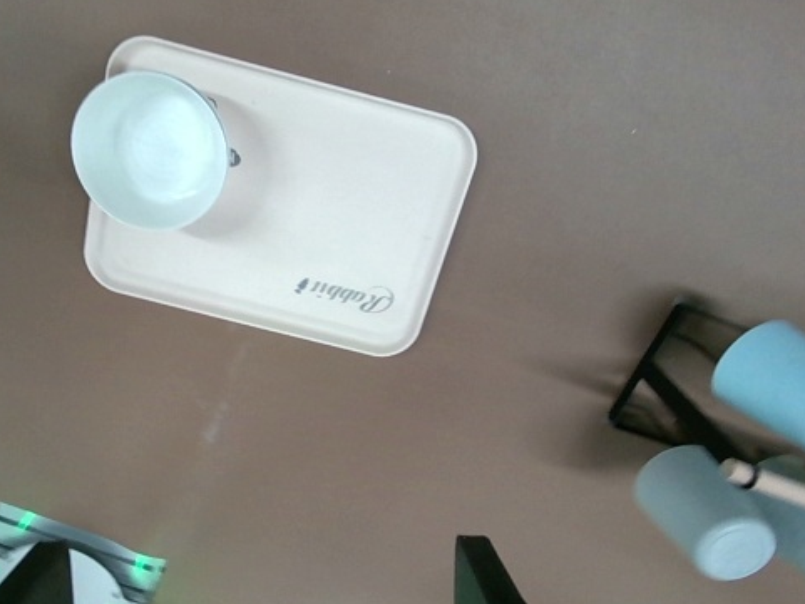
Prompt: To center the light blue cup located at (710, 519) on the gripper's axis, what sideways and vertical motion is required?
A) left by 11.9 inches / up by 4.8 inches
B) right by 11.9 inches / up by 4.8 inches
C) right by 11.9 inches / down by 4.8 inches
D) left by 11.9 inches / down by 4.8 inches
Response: C

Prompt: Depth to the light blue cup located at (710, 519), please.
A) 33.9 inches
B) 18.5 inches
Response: B

